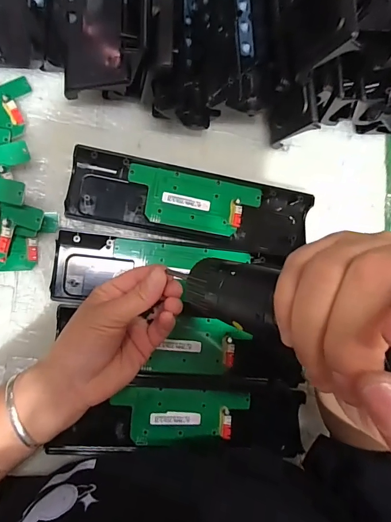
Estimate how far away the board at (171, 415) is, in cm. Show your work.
Edges: (110, 402), (248, 409)
Physical size ≈ 13.3 cm
Apparent size = sqrt((248 - 110)^2 + (409 - 402)^2) = 138 px
Focal length ≈ 360 px
Depth = focal length * physical size / apparent size = 360 * 13.3 / 138 = 34.7 cm
